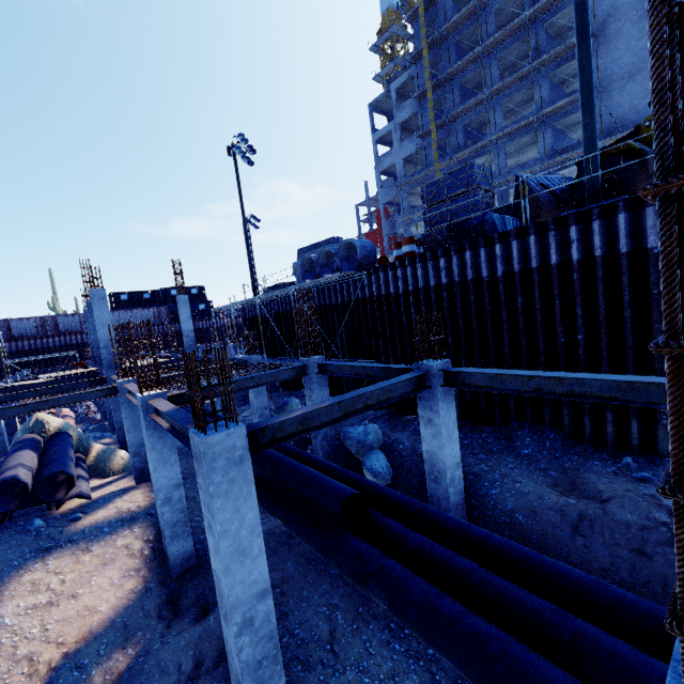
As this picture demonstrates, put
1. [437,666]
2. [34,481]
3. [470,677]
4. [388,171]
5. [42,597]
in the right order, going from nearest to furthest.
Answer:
[470,677] < [437,666] < [42,597] < [34,481] < [388,171]

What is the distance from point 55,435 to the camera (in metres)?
15.2

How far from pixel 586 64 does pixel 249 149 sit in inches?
888

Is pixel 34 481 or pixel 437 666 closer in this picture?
pixel 437 666

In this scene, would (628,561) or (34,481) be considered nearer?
(628,561)

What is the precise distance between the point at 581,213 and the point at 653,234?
5.37ft

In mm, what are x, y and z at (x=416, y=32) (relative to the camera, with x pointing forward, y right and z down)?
(37344, 8111, -33784)

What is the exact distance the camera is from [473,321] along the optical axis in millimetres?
11445

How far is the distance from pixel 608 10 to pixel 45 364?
5988 centimetres

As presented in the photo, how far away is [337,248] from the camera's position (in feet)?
58.6

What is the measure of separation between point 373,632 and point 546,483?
5.28 m

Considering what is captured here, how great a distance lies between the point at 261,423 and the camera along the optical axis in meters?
5.26

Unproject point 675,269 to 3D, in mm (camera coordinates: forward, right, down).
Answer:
(866, 846, -183)

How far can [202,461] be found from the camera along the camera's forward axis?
457cm

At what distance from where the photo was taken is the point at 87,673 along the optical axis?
21.1 ft

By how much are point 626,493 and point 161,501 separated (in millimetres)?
10679

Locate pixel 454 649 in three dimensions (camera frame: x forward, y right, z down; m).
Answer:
(4.32, 1.43, 3.89)

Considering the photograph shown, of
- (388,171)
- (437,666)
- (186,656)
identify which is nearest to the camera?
(437,666)

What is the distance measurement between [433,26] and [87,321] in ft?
150

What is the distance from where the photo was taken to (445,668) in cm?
607

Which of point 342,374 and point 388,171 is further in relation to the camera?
point 388,171

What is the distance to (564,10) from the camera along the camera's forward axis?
89.3ft

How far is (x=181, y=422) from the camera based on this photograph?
5.95 m
